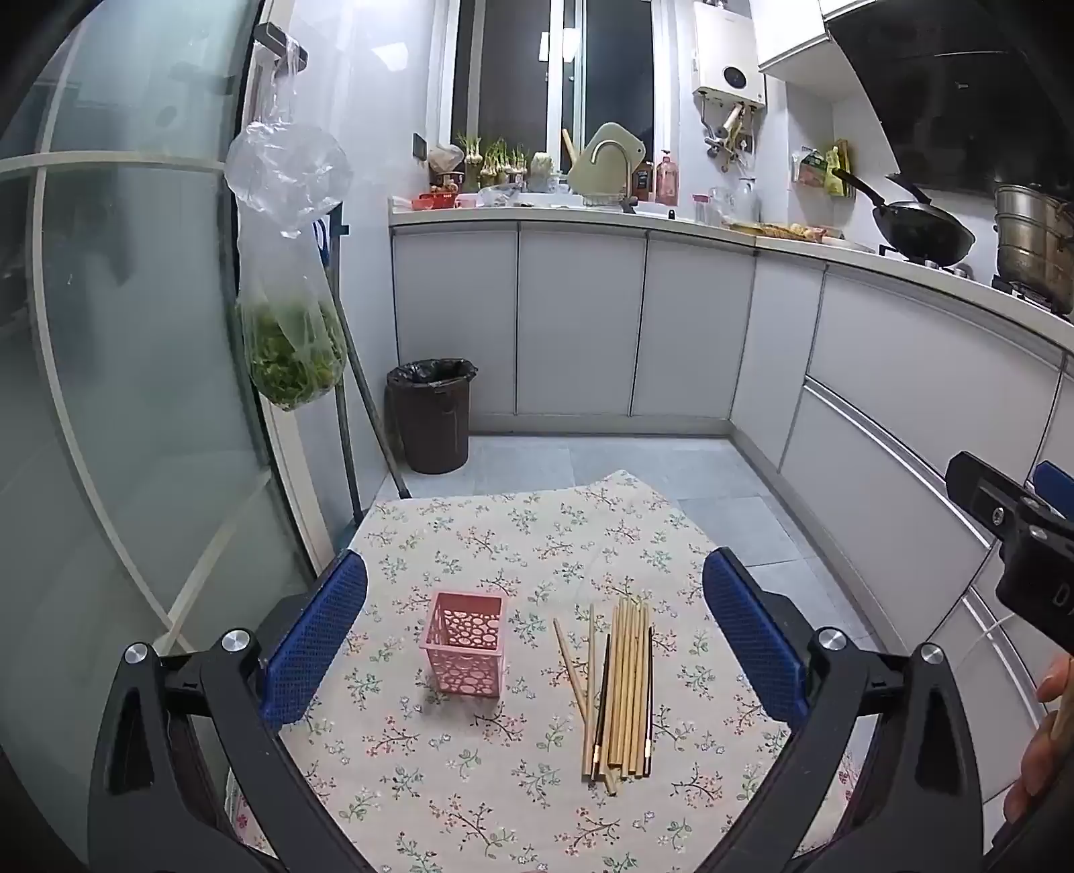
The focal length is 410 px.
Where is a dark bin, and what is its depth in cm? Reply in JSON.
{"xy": [427, 392], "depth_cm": 112.2}
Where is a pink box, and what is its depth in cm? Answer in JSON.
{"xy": [460, 638], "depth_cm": 43.6}
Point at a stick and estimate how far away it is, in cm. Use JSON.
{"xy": [591, 680], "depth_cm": 40.2}
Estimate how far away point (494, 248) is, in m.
1.181
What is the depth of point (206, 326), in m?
0.311
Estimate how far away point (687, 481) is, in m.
1.265
